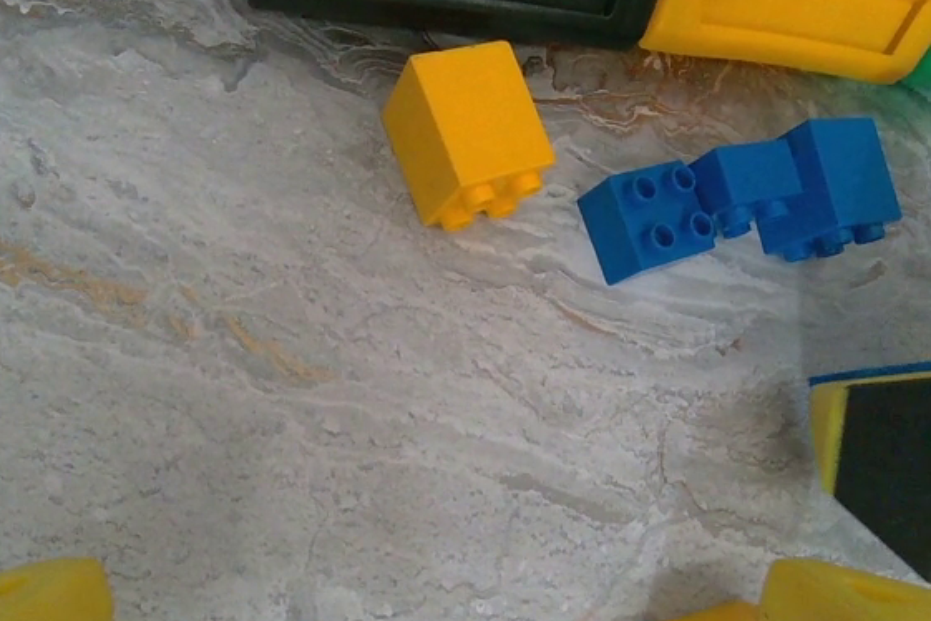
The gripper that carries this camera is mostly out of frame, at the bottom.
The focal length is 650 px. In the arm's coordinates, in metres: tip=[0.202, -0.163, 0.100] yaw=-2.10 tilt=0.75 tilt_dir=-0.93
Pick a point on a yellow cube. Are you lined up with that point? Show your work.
Yellow cube: pixel (467, 133)
Going straight down, the gripper lands at: (323, 553)
Error right in the image ≈ 0.029 m
Error up in the image ≈ 0.109 m
Image right, in the arm's axes = (cos(yaw), sin(yaw)) = (cos(-2.10), sin(-2.10)) = (-0.505, -0.863)
Image up, in the arm's axes = (-sin(yaw), cos(yaw)) = (0.863, -0.505)
Move = error right × image right + error up × image up = 0.029 × (-0.505, -0.863) + 0.109 × (0.863, -0.505) = (0.079, -0.080) m
Goal = tip + move = (0.202, -0.163) + (0.079, -0.080) = (0.281, -0.243) m
Length of the move = √(0.079² + (-0.080)²) = 0.112 m
Lined up (within 0.02 m)? 0.112 ≥ 0.02, so no
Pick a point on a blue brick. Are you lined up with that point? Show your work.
Blue brick: pixel (646, 221)
Going straight down, the gripper lands at: (323, 553)
Error right in the image ≈ 0.094 m
Error up in the image ≈ 0.099 m
Image right, in the arm's axes = (cos(yaw), sin(yaw)) = (cos(-2.10), sin(-2.10)) = (-0.505, -0.863)
Image up, in the arm's axes = (-sin(yaw), cos(yaw)) = (0.863, -0.505)
Move = error right × image right + error up × image up = 0.094 × (-0.505, -0.863) + 0.099 × (0.863, -0.505) = (0.038, -0.131) m
Goal = tip + move = (0.202, -0.163) + (0.038, -0.131) = (0.240, -0.294) m
Length of the move = √(0.038² + (-0.131)²) = 0.136 m
Lined up (within 0.02 m)? 0.136 ≥ 0.02, so no
